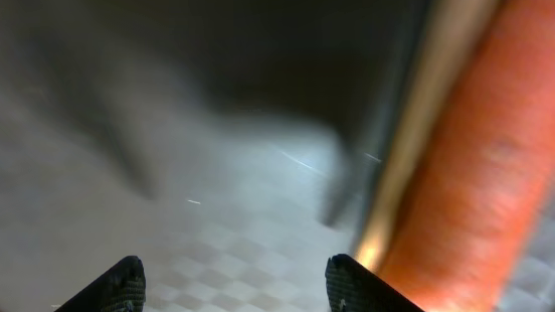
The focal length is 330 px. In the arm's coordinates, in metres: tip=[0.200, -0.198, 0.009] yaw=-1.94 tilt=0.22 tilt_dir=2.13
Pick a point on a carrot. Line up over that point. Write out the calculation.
Carrot: pixel (485, 172)
Spot straight below the gripper: (240, 226)
Offset right in the picture ≈ 0.061 m
Offset up in the picture ≈ 0.033 m
Picture right, in the arm's axes = (cos(yaw), sin(yaw)) = (cos(-1.94), sin(-1.94)) = (-0.361, -0.933)
Picture up, in the arm's axes = (-sin(yaw), cos(yaw)) = (0.933, -0.361)
Move = offset right × picture right + offset up × picture up = 0.061 × (-0.361, -0.933) + 0.033 × (0.933, -0.361) = (0.009, -0.069) m
Goal = tip + move = (0.200, -0.198) + (0.009, -0.069) = (0.209, -0.267) m
Distance to move = √(0.009² + (-0.069)²) = 0.070 m
Lined up before the move (within 0.02 m)? 0.070 ≥ 0.02, so no
